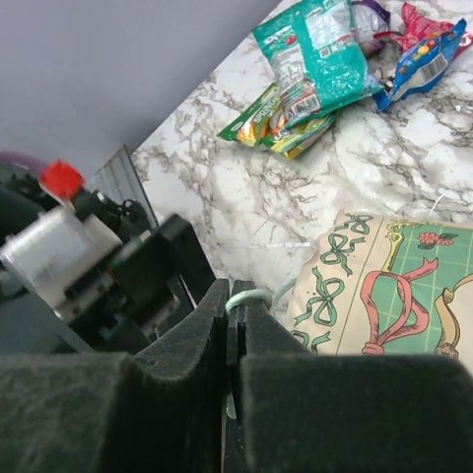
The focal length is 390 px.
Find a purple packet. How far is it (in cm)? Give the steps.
Pixel: (371, 17)
Endpoints: (353, 28), (389, 28)
Size in the image = 389 - 353 = 36 px
Actual size: about 4.7 cm
Distance from the camera = focal length * actual size / size in the image = 390 * 4.7 / 36 = 50.9 cm
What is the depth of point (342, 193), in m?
0.46
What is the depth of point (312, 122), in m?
0.50
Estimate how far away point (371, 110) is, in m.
0.49
